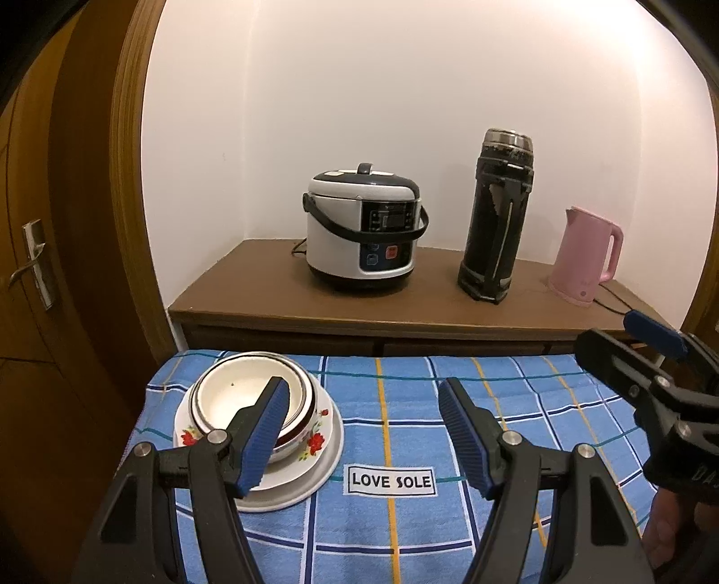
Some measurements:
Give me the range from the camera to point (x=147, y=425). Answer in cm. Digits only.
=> 25.7
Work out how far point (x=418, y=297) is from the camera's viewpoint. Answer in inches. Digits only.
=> 19.8
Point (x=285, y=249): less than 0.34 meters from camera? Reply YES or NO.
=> NO.
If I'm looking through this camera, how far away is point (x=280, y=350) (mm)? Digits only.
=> 446
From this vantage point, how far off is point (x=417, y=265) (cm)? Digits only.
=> 64.0
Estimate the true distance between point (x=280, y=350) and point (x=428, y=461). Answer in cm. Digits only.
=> 29.3
